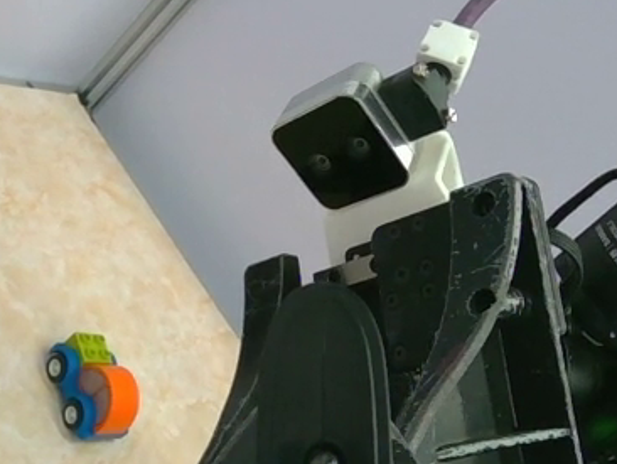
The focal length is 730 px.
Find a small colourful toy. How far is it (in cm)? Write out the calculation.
Position in the image: (96, 385)
Edge pixels: (76, 333), (112, 438)
Span in pixels = √((112 − 76)² + (438 − 333)²) = 111 px
Physical span ≈ 10.1 cm
Depth = focal length × physical span / span in pixels = 730 × 10.1 / 111 = 66.4 cm
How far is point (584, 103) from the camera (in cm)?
79.7
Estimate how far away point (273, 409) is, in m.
0.087
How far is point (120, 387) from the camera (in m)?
0.641
